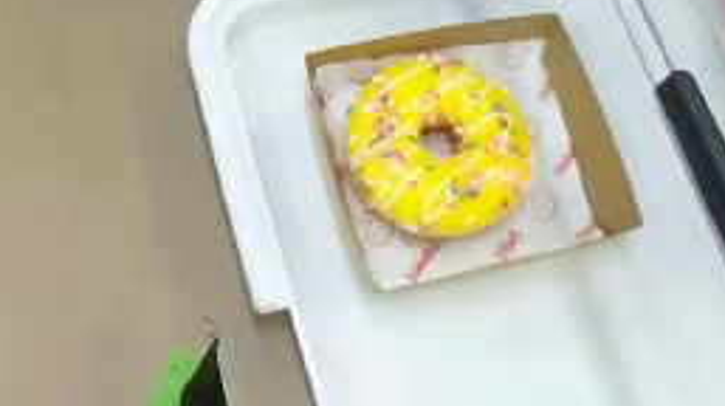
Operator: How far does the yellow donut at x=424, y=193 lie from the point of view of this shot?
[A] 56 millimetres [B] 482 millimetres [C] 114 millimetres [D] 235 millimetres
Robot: B
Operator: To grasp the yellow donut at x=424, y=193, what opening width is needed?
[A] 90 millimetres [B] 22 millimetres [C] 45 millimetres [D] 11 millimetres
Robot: A
